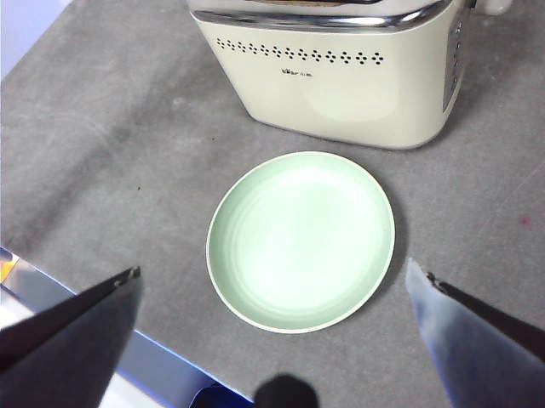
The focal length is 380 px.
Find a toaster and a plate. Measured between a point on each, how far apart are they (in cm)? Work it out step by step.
Toaster: at (364, 71), depth ≈ 32.7 cm
Plate: at (300, 242), depth ≈ 41.4 cm
Difference in the image plane ≈ 16.2 cm
Depth difference = 41.4 - 32.7 = 8.7 cm
Total distance = √(difference in the image plane² + depth difference²) = √(16.2² + 8.7²) = 18.4 cm
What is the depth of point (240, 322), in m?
0.398
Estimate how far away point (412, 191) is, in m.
0.406
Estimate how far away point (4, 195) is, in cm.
60.4
